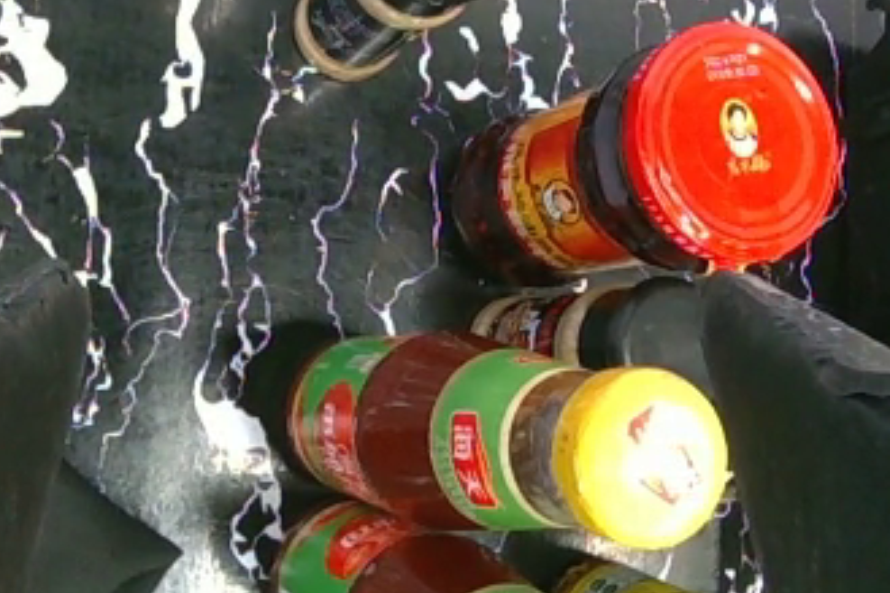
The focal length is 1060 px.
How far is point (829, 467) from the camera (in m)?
0.11
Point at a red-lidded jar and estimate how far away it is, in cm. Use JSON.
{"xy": [696, 161], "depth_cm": 27.6}
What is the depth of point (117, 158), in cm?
35.6
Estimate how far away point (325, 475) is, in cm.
32.6
